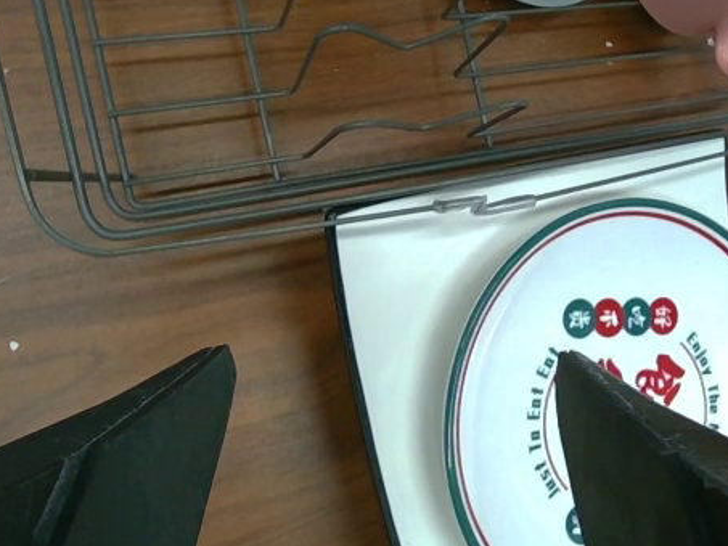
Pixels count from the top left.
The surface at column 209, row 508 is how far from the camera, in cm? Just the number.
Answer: 30.4
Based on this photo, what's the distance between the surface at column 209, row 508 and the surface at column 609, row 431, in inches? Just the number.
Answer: 9.6
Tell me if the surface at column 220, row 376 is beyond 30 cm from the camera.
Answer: no
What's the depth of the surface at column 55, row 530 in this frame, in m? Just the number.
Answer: 0.079
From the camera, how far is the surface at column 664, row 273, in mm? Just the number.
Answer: 294
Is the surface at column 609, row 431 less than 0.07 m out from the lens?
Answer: no
